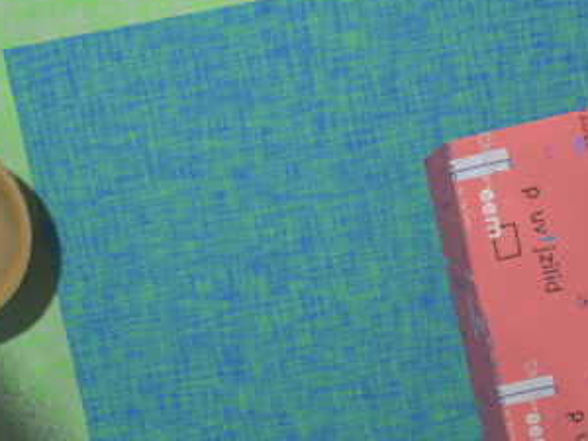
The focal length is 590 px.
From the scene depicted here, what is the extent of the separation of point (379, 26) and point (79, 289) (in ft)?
0.616

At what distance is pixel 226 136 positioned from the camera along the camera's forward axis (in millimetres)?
282

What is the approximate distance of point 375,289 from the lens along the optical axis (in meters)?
0.275

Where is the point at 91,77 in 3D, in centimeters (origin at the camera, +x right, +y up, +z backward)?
(-9.3, 6.5, -28.9)

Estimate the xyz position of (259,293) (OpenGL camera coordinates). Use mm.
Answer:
(-16, -35, -281)

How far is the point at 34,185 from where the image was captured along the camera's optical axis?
293 millimetres

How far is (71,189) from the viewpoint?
29.1 centimetres

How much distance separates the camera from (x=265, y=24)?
0.278 meters

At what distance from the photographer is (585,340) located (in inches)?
7.47

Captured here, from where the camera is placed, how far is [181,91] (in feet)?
0.931

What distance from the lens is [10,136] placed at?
0.294 metres

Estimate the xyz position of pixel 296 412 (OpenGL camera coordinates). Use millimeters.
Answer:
(1, -94, -280)

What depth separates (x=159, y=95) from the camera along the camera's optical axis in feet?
0.935
